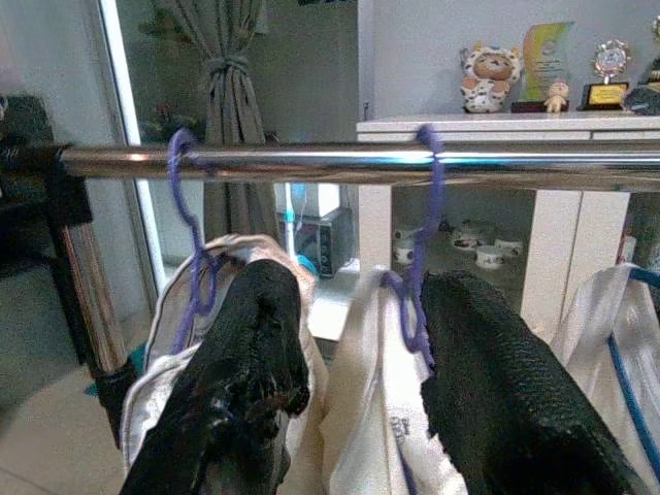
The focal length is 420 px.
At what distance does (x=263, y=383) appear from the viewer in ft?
0.215

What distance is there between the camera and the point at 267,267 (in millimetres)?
93

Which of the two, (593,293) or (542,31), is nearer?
(593,293)

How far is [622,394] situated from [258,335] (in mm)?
294

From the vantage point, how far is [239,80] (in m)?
1.215

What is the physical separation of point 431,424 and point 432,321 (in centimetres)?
2.3

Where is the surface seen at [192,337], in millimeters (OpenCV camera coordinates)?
(-107, 75, 326)

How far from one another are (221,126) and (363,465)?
1.089 metres

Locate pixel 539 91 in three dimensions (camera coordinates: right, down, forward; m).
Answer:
(0.548, -0.391, 1.088)

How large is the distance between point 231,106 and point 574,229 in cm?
90.2

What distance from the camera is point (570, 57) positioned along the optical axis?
1.043 metres

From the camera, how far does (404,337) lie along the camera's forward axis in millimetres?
273

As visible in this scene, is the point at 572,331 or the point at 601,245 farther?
the point at 601,245

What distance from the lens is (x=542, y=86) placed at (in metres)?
1.082

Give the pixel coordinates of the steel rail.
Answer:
(361, 162)

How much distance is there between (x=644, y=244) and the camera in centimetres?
75.9

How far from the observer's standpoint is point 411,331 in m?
0.278

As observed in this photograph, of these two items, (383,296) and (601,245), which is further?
(601,245)
